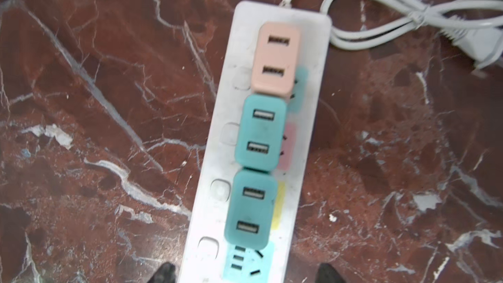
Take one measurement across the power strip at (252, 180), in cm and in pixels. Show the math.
Actual size ≈ 7.8 cm
Endpoints: (200, 171), (300, 190)
Size in the image = √((300 - 200)² + (190 - 171)²) = 102 px
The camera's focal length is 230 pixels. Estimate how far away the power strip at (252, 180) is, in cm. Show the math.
Depth = focal length · actual size / size in the image = 230 · 7.8 / 102 = 17.6 cm
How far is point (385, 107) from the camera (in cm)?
20.5
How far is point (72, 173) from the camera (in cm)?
22.4
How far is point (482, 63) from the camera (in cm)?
19.2
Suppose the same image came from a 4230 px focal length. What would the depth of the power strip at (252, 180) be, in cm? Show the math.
Depth = focal length · actual size / size in the image = 4230 · 7.8 / 102 = 323.5 cm
